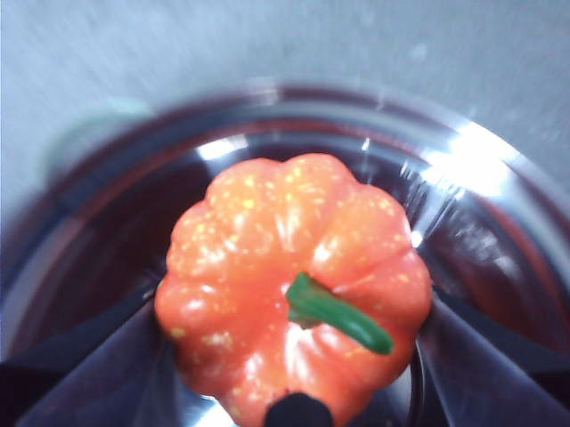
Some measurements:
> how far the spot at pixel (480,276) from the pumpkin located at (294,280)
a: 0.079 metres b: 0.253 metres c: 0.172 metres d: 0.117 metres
d
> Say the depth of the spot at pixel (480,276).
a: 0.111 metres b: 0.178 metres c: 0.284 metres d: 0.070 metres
b
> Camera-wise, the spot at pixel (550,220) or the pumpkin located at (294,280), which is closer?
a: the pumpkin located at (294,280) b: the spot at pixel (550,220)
a
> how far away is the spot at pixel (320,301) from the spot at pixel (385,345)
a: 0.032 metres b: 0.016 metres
b
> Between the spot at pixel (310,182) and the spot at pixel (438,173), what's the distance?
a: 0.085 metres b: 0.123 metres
a
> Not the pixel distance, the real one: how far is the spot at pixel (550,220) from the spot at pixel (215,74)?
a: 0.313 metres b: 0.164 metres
a
